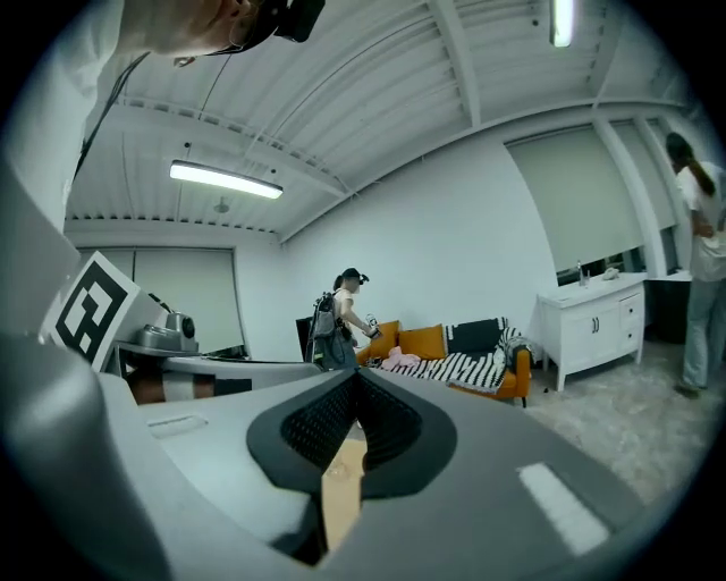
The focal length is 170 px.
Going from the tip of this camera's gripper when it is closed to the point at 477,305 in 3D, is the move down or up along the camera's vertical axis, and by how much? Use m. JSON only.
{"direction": "down", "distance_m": 0.170}

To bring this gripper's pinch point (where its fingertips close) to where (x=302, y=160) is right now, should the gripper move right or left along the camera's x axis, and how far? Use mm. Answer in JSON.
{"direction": "left", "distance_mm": 634}

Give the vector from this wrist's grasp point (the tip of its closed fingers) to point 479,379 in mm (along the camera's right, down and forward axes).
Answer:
(916, 659, 937)

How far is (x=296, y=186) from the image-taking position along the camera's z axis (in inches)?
85.71

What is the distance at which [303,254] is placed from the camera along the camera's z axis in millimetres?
3182

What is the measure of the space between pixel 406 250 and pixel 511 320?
4.544 ft

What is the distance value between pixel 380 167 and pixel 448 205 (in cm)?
98.9

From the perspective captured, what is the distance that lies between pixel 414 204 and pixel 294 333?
3176mm

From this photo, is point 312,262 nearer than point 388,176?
No

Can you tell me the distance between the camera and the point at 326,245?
282.1cm

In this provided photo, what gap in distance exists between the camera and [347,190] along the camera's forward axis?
2277 mm

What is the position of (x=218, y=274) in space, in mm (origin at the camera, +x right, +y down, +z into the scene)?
(-2466, -183, 2587)

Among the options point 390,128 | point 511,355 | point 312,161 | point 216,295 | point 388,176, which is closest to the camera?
point 511,355

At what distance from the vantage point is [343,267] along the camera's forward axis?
2617mm

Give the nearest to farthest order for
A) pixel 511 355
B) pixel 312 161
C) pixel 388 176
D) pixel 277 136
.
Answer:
pixel 511 355 → pixel 277 136 → pixel 312 161 → pixel 388 176

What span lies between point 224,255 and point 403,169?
3.268m

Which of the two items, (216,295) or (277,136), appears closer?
(277,136)

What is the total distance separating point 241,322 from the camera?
274.7cm

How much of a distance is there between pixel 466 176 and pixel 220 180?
2.499 m

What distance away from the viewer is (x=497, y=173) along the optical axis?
4.485ft

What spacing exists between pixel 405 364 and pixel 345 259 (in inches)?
65.91

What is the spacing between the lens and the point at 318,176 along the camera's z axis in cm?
190.8

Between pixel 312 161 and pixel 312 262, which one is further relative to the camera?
pixel 312 262

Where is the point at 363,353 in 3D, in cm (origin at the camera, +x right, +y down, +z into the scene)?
(6.9, 81.6, 196.3)

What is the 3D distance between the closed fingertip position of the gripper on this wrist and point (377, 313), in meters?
2.240

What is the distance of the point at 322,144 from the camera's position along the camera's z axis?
158.6 cm

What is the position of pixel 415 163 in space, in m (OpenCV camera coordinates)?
(0.738, -1.531, 1.883)
